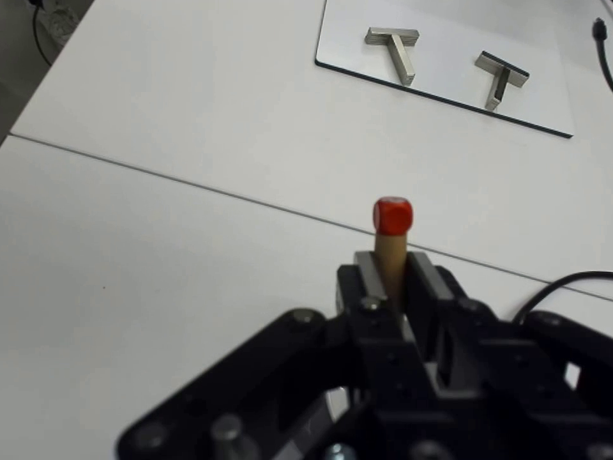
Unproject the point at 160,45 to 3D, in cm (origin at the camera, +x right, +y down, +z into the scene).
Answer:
(-13.4, -16.9, 42.9)

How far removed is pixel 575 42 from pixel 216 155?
486mm

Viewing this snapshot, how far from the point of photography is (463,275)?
0.392 m

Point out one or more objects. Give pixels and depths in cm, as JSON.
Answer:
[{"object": "sharpie", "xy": [393, 218], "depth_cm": 15.9}]

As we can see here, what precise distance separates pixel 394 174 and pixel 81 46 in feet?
0.975

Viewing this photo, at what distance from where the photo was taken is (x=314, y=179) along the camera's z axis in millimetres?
401

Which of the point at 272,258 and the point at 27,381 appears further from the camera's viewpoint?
the point at 272,258

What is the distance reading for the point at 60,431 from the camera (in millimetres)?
284

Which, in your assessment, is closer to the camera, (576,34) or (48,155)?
(48,155)

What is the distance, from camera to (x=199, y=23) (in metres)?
0.452

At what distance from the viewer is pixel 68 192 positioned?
349 millimetres

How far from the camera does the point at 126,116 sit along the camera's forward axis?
0.386 m

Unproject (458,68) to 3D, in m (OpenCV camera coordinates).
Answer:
(0.164, -0.175, 0.507)

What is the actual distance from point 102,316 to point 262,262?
119 millimetres

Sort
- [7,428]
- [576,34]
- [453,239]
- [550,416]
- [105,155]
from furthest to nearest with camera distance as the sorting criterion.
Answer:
[576,34], [453,239], [105,155], [7,428], [550,416]

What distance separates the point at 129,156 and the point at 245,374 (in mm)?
313

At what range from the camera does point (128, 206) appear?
356 mm

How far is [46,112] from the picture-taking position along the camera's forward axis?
37.1 centimetres
